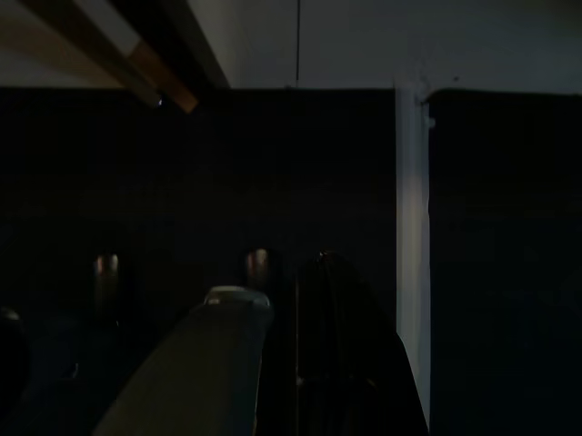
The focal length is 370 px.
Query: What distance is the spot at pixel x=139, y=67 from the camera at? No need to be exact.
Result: 0.59 m
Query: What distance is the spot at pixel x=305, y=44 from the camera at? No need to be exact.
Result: 0.61 m
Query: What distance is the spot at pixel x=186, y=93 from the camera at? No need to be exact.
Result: 0.60 m
